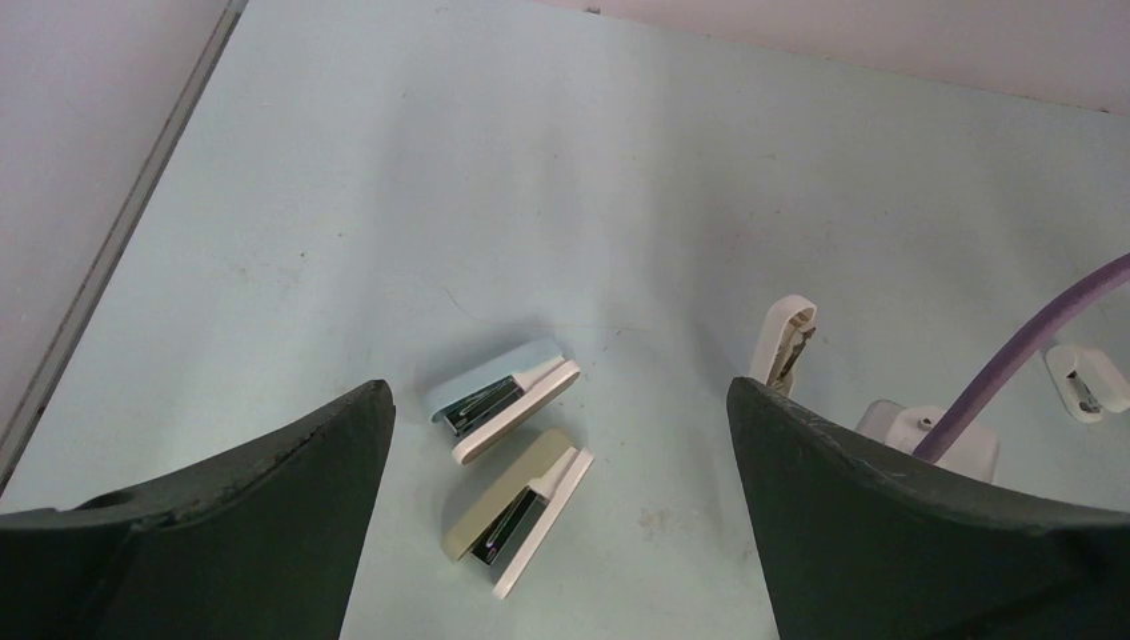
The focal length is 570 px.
Q: How much does the stapler @ <484, 400> measure along its longest side? Give it in inches. Number only.
A: 3.5
Q: Determine the physical width of the stapler @ <484, 400>. Give it in inches. Number only.
A: 1.8
Q: Estimate how far from the lens the thin grey strip @ <40, 387> is. Give it in inches. Number only.
A: 14.4
